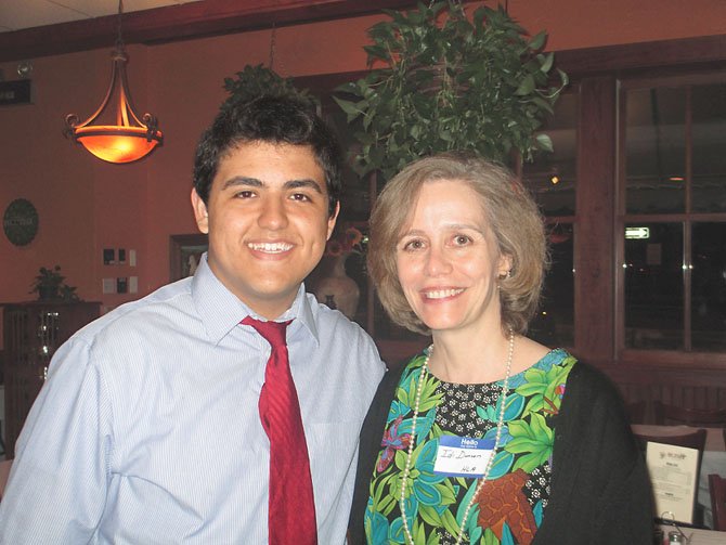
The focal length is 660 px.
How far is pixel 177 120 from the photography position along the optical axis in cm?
642

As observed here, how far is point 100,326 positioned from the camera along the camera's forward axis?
4.68ft

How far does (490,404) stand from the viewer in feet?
5.02

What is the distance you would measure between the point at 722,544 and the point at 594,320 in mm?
3247

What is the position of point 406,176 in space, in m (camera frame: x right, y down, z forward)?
(0.11, -0.24, 1.63)

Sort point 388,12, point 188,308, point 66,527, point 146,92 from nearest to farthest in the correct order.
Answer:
point 66,527, point 188,308, point 388,12, point 146,92

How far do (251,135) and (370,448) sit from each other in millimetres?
797

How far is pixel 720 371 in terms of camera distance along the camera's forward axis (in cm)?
485

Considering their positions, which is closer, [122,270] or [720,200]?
[720,200]

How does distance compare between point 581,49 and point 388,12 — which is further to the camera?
point 581,49

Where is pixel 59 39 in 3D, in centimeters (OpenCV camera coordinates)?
(-283, -217, 614)

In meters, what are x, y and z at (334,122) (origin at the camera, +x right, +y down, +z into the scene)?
(-0.27, -1.39, 6.13)

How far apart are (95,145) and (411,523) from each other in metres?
4.14

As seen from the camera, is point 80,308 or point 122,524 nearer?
point 122,524

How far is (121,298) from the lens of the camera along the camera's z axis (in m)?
6.54

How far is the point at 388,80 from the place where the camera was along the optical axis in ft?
5.96

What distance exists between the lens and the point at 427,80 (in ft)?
5.89

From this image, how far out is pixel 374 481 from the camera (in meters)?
1.58

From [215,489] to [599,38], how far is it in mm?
4705

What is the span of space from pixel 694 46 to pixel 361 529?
4528 millimetres

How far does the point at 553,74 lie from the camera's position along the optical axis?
4.79m

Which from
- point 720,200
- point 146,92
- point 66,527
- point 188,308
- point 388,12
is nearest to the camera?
point 66,527

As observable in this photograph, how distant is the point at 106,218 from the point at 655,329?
16.6 ft
